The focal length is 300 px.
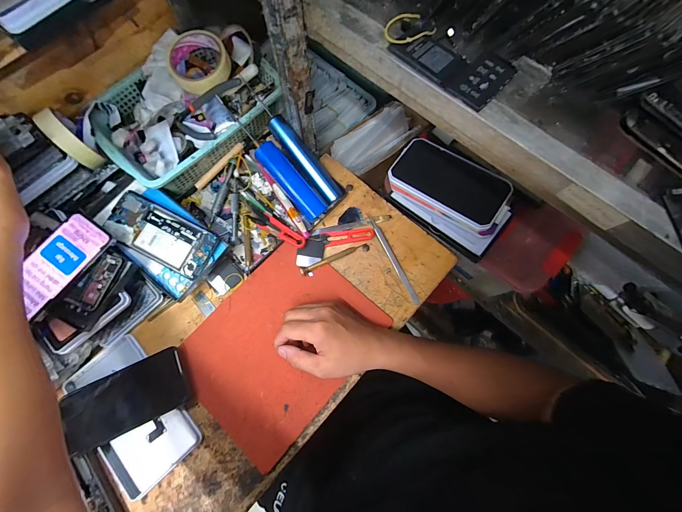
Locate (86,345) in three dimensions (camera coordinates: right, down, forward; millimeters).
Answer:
(-338, 119, 398)

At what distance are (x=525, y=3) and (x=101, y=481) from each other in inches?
25.78

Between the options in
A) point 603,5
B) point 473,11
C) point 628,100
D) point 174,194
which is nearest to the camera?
point 603,5

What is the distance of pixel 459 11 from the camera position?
0.884 feet

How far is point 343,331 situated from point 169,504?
301mm

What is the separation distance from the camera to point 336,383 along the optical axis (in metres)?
0.403

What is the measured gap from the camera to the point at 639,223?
228mm

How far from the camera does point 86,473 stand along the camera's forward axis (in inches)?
14.47

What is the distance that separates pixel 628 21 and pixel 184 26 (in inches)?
22.15

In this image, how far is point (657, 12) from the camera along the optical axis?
0.679 feet

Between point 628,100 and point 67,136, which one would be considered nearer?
point 628,100

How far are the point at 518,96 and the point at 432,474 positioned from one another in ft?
1.510

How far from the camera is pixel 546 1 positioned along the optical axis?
0.724ft

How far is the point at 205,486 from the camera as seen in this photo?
37.0cm

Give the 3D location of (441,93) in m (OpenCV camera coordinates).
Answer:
(0.090, -0.146, 0.269)

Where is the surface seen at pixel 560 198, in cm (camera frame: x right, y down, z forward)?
(19.2, -5.0, 26.1)

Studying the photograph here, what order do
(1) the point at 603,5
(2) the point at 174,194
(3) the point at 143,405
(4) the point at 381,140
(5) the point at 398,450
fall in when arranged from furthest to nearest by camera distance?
1. (4) the point at 381,140
2. (2) the point at 174,194
3. (5) the point at 398,450
4. (3) the point at 143,405
5. (1) the point at 603,5

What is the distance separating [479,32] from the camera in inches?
10.81

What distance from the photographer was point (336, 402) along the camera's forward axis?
15.72 inches

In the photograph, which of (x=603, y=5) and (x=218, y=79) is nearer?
(x=603, y=5)

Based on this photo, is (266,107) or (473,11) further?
(266,107)

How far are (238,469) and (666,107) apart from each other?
55.0 cm

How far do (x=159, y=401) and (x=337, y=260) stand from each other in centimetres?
29.7
